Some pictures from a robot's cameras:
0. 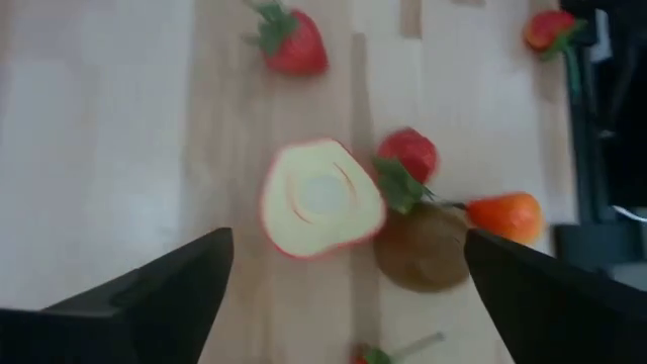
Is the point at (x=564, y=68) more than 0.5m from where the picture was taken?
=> Nope.
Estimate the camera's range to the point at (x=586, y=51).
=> 0.212m.
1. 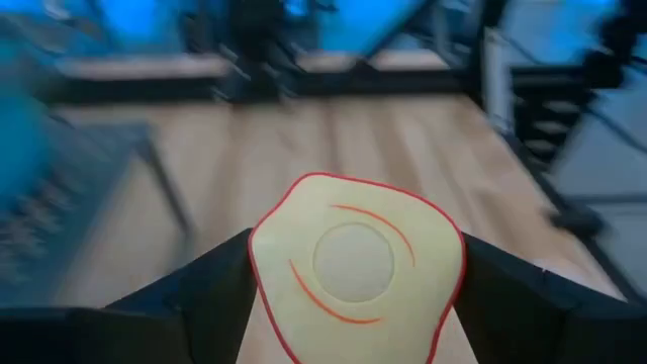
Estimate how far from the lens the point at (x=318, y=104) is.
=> 0.533m.
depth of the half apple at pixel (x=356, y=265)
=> 0.087m.
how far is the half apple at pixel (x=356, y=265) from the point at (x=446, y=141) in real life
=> 0.415m.
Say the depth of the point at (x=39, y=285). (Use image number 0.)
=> 0.153m.
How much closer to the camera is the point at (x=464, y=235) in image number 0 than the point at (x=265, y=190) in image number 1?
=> 0.236m.
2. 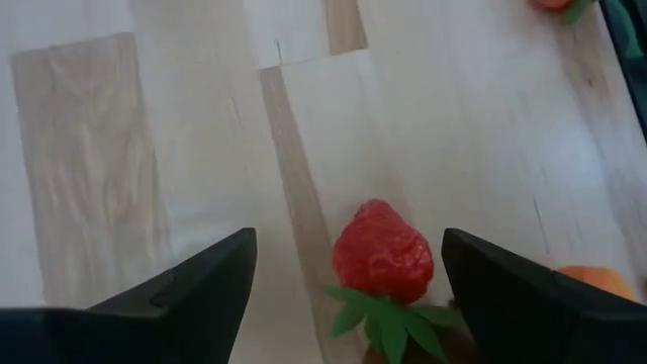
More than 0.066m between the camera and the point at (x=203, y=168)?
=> Yep.
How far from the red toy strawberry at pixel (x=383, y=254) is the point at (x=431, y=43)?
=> 0.085m.
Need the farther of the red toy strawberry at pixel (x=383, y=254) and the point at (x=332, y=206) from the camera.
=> The point at (x=332, y=206).
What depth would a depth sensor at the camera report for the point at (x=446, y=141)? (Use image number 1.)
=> 0.459m.
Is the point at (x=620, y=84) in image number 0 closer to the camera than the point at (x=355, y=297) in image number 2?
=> Nope.
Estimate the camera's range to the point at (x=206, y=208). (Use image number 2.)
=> 0.117m.
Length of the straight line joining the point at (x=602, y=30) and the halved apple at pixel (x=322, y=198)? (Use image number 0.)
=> 0.205m.
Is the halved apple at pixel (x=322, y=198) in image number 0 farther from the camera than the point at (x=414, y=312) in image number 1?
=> Yep.
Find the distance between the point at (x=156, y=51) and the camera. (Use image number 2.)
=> 0.122m.
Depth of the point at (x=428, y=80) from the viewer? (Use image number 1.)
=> 0.557m.
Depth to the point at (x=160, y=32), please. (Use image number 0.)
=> 0.176m.
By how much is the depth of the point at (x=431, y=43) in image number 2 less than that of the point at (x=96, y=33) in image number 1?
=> 2.377m.
